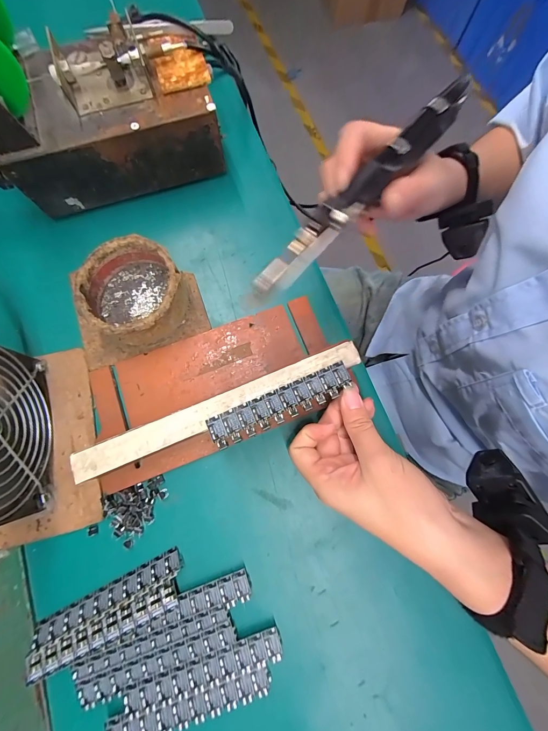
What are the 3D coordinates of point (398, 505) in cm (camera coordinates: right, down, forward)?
(7.3, 8.1, 18.6)

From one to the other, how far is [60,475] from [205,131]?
0.310 meters

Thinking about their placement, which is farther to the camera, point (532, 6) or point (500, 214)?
point (532, 6)

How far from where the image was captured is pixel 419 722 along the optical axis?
22.4cm

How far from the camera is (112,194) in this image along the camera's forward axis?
0.289 meters

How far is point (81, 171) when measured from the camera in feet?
0.846

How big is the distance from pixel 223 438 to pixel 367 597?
0.162 m

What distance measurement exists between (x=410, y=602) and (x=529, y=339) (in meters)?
0.209

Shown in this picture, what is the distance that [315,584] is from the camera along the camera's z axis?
9.45 inches

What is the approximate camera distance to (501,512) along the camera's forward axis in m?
0.208

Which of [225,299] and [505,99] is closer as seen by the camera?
[225,299]

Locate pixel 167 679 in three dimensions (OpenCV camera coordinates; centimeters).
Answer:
(-7.3, 21.3, 22.1)

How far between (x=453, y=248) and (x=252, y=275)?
18.4 centimetres

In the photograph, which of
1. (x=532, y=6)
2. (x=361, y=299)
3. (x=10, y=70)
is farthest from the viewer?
(x=532, y=6)

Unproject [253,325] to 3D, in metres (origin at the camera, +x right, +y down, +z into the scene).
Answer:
(-0.019, -0.037, 0.274)

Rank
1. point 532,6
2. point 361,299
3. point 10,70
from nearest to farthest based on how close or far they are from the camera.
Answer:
1. point 10,70
2. point 361,299
3. point 532,6

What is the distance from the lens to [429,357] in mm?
330

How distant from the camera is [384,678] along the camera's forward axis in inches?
8.96

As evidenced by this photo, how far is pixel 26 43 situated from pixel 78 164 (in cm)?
11.6

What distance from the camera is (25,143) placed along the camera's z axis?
229 mm

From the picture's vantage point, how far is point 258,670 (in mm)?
223

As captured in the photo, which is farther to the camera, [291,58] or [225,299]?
[291,58]

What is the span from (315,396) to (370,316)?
275mm
